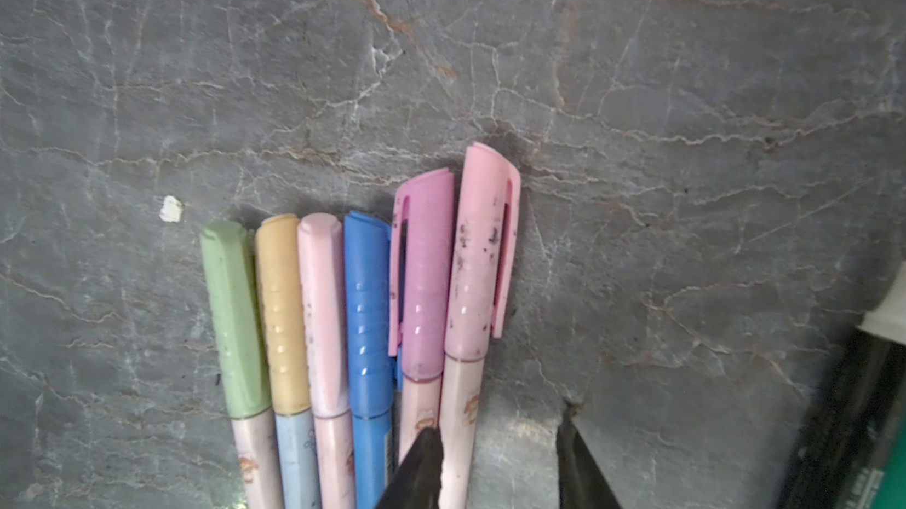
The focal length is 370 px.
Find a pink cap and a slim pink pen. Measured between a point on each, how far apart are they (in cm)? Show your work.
Pink cap: at (319, 226), depth ≈ 10.9 cm
Slim pink pen: at (424, 197), depth ≈ 10.5 cm
Gap in the image plane ≈ 3.3 cm
Depth gap = 10.9 - 10.5 = 0.4 cm
Distance = sqrt(gap in the image plane^2 + depth gap^2) = sqrt(3.3^2 + 0.4^2) = 3.3 cm
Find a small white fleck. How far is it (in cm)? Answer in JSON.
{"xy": [172, 208], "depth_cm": 12.7}
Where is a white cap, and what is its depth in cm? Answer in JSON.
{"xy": [899, 320], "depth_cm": 9.7}
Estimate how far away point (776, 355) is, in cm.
11.0
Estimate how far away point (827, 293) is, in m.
0.107
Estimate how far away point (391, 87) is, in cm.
11.5
